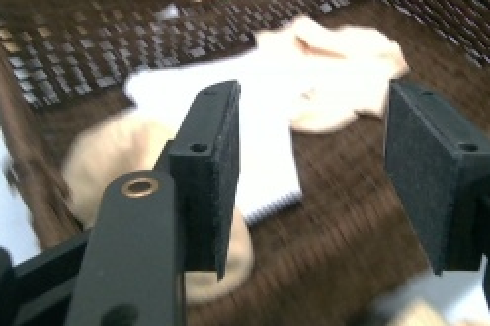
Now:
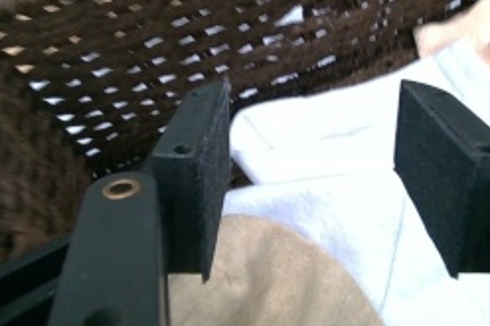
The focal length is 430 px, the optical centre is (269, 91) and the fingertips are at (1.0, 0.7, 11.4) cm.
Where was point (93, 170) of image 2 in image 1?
[35, 112]
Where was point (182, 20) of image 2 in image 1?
[99, 4]
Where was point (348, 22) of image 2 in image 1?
[208, 21]
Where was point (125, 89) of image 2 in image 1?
[59, 49]
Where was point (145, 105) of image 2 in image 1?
[70, 62]
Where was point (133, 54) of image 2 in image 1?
[67, 23]
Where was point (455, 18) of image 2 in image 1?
[281, 28]
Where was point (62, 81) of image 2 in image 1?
[21, 36]
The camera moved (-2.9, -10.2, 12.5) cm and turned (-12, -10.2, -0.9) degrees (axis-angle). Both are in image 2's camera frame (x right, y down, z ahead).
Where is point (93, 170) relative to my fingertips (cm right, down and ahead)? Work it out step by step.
Same point in image 1: (35, 112)
Lens distortion: small
Without the rotation = (35, 112) rotated by (12, 10.2, 0.9) degrees = (125, 20)
Shift in y = 20 − 170 = -150 px
Pixels from centre = 20 − 91 = -71 px
Depth = (focal length × move down − pixels from centre × move ahead) ÷ shift = (430 × (-10.2) − (-71) × 12.5) ÷ (-150) = (-4386 − (-887.5)) ÷ (-150) = -3498.5 ÷ (-150) = 23.3 cm
Right of the camera = (x − centre x) × depth ÷ focal length = (93 − 269) × 23.3 ÷ 430 = -9.5 cm
Down from the camera = (y − centre y) × depth ÷ focal length = (170 − 91) × 23.3 ÷ 430 = 4.3 cm
Offset = (right, down, depth) − fingertips = (-9.5, 4.3, 23.3) − (1.0, 0.7, 11.4) = (-10.5, 3.6, 11.9) cm
Between the fingers? no
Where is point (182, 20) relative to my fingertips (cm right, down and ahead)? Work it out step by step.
Same point in image 1: (99, 4)
Lens distortion: small
Without the rotation = (99, 4) rotated by (12, 10.2, 0.9) degrees = (177, -90)
Shift in y = -90 − 20 = -110 px
Pixels from centre = -90 − 91 = -181 px
Depth = (focal length × move down − pixels from centre × move ahead) ÷ shift = (430 × (-10.2) − (-181) × 12.5) ÷ (-110) = (-4386 − (-2262.5)) ÷ (-110) = -2123.5 ÷ (-110) = 19.3 cm
Right of the camera = (x − centre x) × depth ÷ focal length = (182 − 269) × 19.3 ÷ 430 = -3.9 cm
Down from the camera = (y − centre y) × depth ÷ focal length = (20 − 91) × 19.3 ÷ 430 = -3.2 cm
Offset = (right, down, depth) − fingertips = (-3.9, -3.2, 19.3) − (1.0, 0.7, 11.4) = (-4.9, -3.9, 7.9) cm
Between the fingers? no
